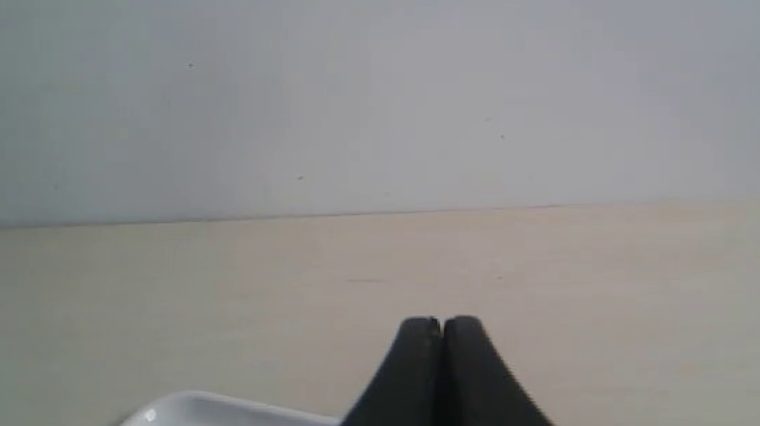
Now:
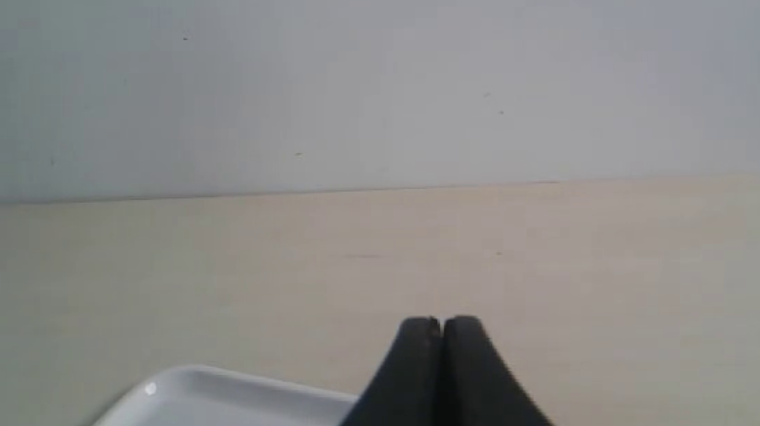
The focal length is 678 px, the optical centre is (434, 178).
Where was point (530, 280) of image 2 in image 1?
[531, 306]
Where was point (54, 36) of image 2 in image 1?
[61, 61]
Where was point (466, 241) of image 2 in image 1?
[468, 266]
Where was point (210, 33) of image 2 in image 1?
[215, 59]
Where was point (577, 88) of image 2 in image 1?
[577, 114]
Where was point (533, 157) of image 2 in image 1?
[534, 182]
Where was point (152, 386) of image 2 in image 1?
[151, 413]
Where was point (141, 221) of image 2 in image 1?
[143, 244]
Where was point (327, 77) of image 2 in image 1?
[330, 102]
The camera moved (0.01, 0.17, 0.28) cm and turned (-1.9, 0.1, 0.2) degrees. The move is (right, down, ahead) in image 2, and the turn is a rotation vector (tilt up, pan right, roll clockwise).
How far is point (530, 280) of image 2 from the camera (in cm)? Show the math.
Match in image 1: (531, 306)
Lens distortion: small
Corrected for the turn = (531, 306) rotated by (1.9, -0.1, -0.2) degrees = (530, 282)
Parallax in y = 282 − 280 = 2 px, too small to triangulate
Depth ≈ 55.0 cm
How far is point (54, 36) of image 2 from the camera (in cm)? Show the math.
Match in image 1: (61, 61)
Lens distortion: small
Corrected for the turn = (61, 61) rotated by (1.9, -0.1, -0.2) degrees = (57, 39)
Parallax in x = 57 − 54 = 3 px, too small to triangulate
Depth ≈ 63.1 cm
